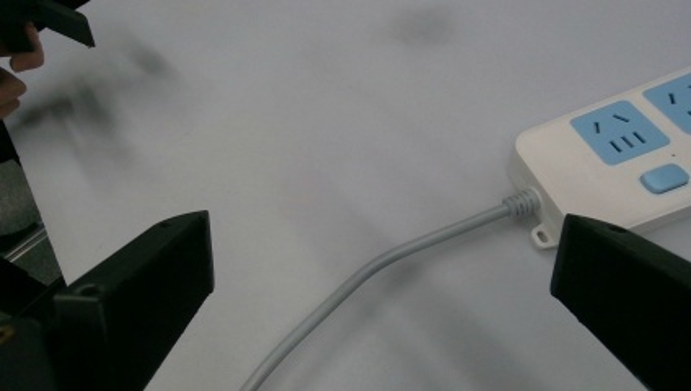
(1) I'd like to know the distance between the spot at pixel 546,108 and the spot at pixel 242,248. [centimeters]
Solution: approx. 22.4cm
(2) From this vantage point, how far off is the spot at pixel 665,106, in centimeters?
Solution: approx. 18.6cm
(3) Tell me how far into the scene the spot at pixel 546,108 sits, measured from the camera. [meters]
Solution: approx. 0.235m
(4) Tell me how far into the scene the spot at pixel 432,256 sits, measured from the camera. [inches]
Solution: approx. 8.1in
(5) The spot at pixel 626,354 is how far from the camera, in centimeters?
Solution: approx. 7.3cm
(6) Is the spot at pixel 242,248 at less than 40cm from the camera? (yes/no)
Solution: yes
